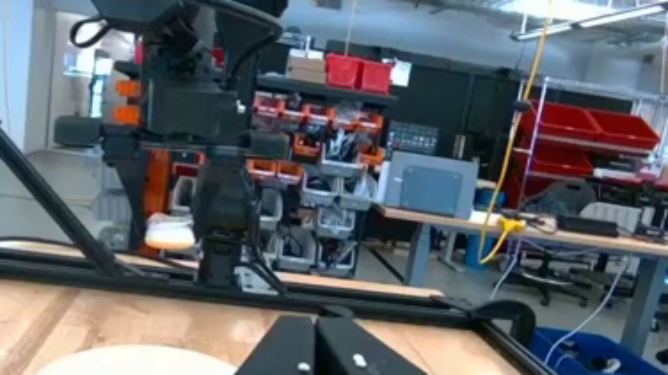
The difference in camera distance, the spot at x=446, y=34 minus the spot at x=524, y=274, is 1.35 m.
Comparing the spot at x=587, y=233 and the spot at x=123, y=347, the smaller distance from the camera belongs to the spot at x=123, y=347.
In the comparison between the spot at x=551, y=141 and the spot at x=508, y=36, the closer to the camera is the spot at x=551, y=141.
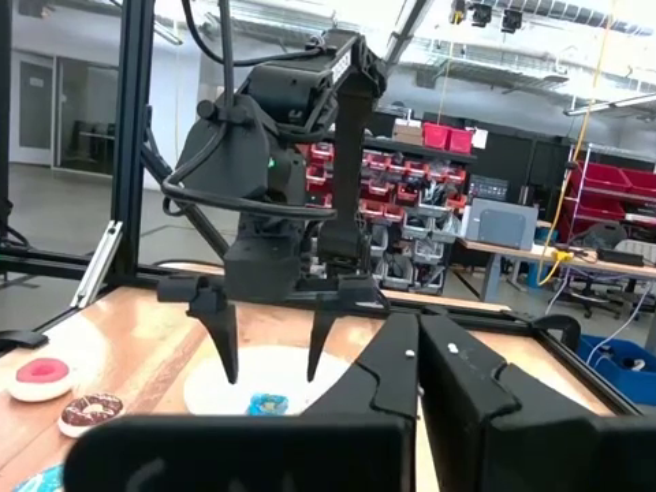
The difference in camera distance, the spot at x=443, y=258 minus the spot at x=248, y=429, is 2.26 m.
Comparing the spot at x=597, y=179 and the spot at x=96, y=34, the smaller distance from the camera belongs to the spot at x=597, y=179.
In the comparison between the spot at x=558, y=107 and the spot at x=418, y=428, the closer to the camera is the spot at x=418, y=428.
